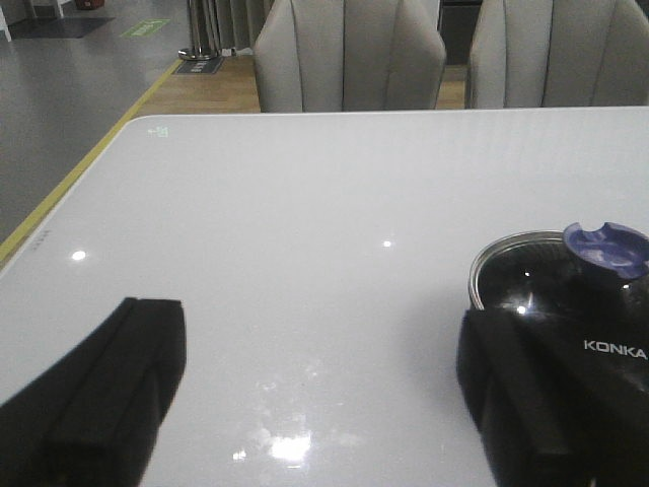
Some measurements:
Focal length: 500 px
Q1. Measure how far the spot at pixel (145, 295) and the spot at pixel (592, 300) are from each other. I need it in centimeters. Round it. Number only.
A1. 40

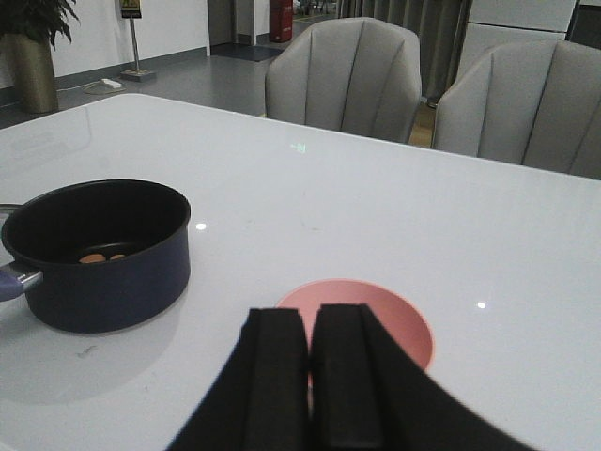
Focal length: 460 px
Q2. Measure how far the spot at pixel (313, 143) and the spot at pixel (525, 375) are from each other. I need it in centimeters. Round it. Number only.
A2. 59

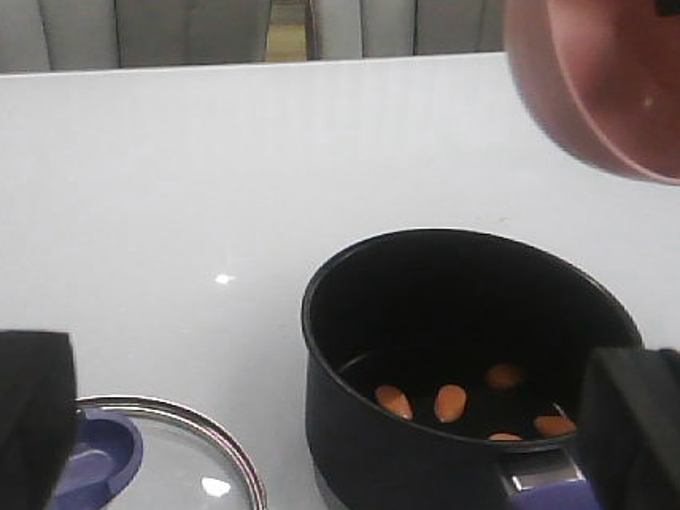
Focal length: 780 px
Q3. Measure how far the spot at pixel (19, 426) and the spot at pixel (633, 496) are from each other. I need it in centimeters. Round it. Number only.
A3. 7

